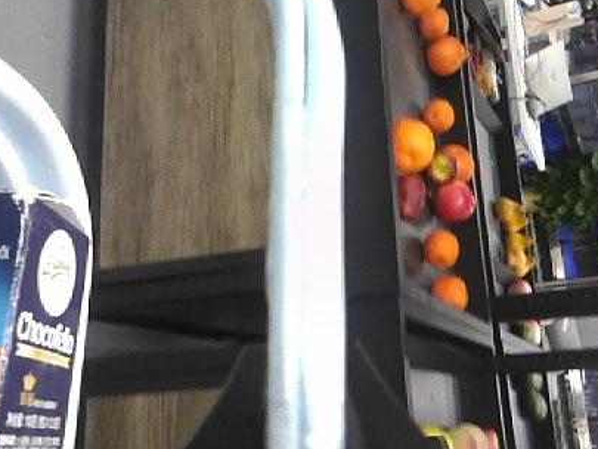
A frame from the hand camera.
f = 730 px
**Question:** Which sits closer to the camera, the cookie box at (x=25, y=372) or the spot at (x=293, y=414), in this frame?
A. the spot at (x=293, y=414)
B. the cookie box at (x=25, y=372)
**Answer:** A

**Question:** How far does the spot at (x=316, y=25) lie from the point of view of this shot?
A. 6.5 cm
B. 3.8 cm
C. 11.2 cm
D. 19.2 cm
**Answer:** C

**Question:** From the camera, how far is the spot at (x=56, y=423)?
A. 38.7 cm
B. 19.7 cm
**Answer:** B

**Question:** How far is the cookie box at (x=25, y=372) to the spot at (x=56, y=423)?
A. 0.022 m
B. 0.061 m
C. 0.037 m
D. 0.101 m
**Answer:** A

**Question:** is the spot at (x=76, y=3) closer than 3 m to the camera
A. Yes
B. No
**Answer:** A

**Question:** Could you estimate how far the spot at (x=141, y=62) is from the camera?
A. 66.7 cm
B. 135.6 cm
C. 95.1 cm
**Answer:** B

